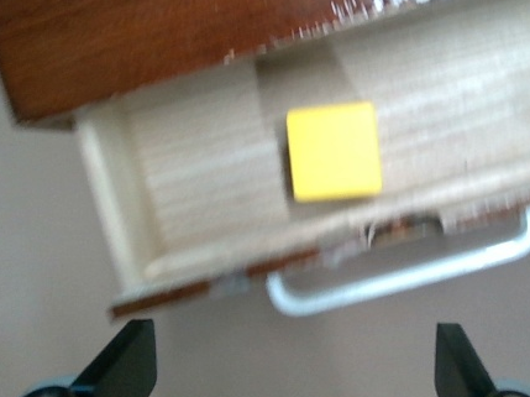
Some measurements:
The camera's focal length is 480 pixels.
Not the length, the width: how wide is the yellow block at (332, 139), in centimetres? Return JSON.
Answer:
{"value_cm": 4.9}
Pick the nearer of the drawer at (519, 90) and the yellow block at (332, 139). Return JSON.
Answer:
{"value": "yellow block"}
